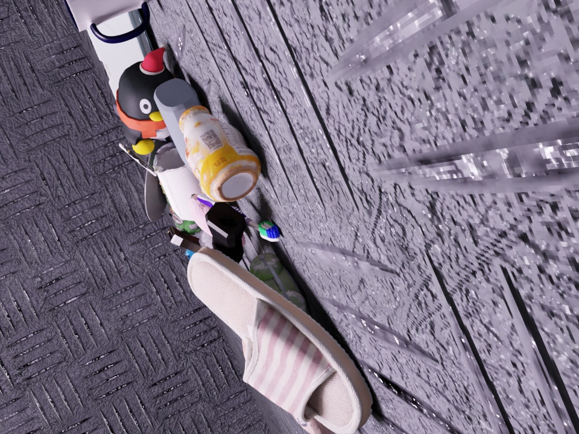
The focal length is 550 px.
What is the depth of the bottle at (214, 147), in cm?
55.5
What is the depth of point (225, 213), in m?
0.761
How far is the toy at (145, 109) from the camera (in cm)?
73.4
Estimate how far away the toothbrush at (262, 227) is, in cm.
66.5
